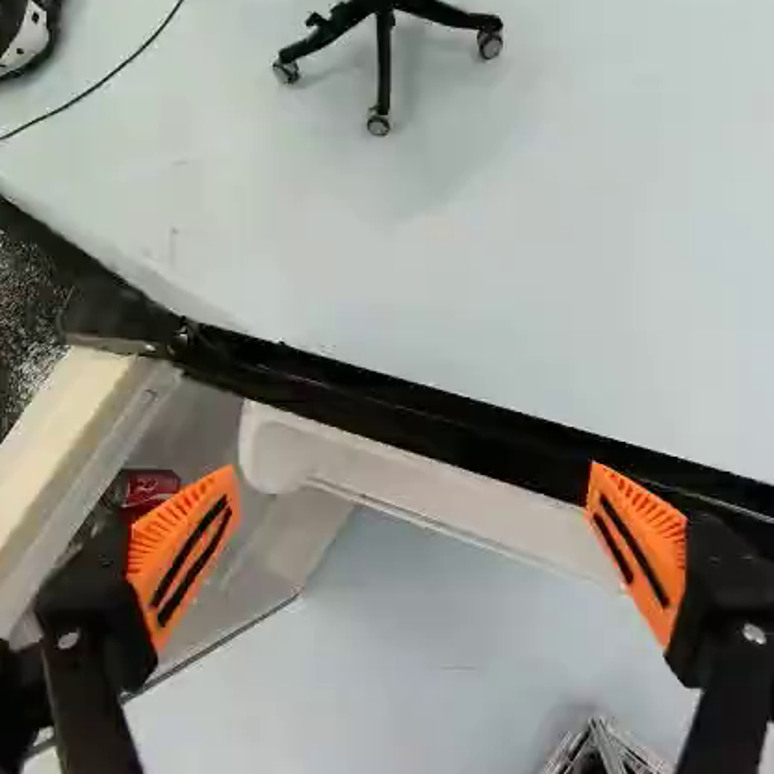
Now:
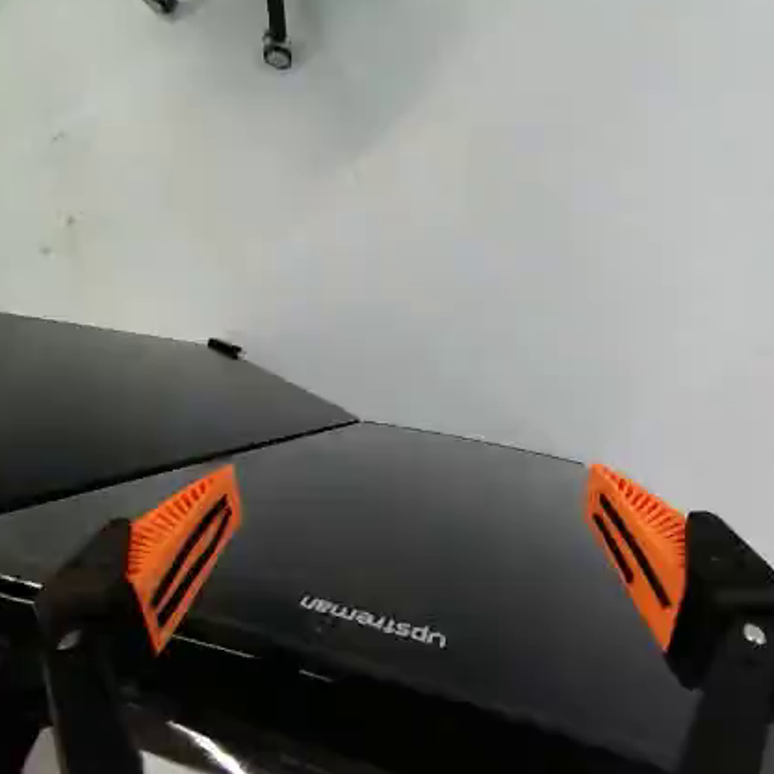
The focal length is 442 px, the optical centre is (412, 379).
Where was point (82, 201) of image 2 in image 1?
[189, 217]
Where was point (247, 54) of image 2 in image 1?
[352, 121]
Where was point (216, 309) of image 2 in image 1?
[290, 318]
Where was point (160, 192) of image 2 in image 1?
[259, 217]
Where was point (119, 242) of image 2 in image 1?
[215, 253]
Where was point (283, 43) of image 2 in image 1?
[384, 116]
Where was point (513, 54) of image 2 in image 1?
[574, 146]
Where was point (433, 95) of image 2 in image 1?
[504, 169]
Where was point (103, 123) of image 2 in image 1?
[220, 158]
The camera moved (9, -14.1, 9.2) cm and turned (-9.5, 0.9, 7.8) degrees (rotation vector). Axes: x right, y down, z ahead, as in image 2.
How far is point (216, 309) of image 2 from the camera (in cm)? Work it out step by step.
In image 1: (290, 318)
Lens distortion: small
Without the rotation = (290, 318) rotated by (9.5, -0.9, -7.8) degrees = (266, 259)
Parallax in x = 266 - 216 = 50 px
Pixels from centre = 266 - 412 = -146 px
Depth = (focal length * move right - pixels from centre * move ahead) / parallax = (442 * 9 - (-146) * 9.2) / 50 = (3978 - (-1343.2)) / 50 = 5321.2 / 50 = 106.4 cm
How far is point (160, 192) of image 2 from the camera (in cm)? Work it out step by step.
In image 1: (259, 217)
Lens distortion: small
Without the rotation = (259, 217) rotated by (9.5, -0.9, -7.8) degrees = (212, 152)
Parallax in x = 212 - 160 = 52 px
Pixels from centre = 212 - 412 = -200 px
Depth = (focal length * move right - pixels from centre * move ahead) / parallax = (442 * 9 - (-200) * 9.2) / 52 = (3978 - (-1840)) / 52 = 5818 / 52 = 111.9 cm
